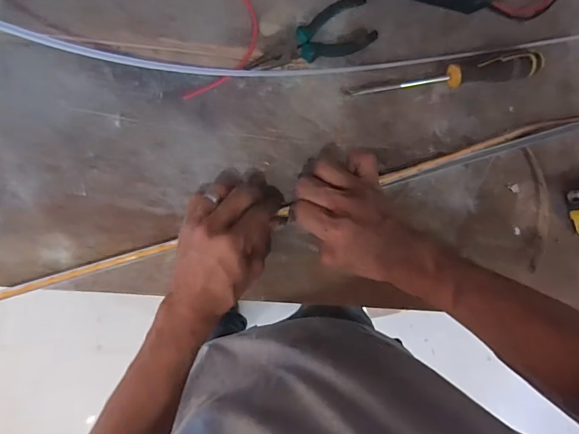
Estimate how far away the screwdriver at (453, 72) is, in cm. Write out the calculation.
Edges: (346, 89), (544, 60)
Real span across the view ≈ 22.3 cm
Span in pixels = √((544 - 346)² + (89 - 60)²) = 200 px
Focal length ≈ 390 px
Distance from the camera = focal length · real span / span in pixels = 390 · 22.3 / 200 = 43.5 cm
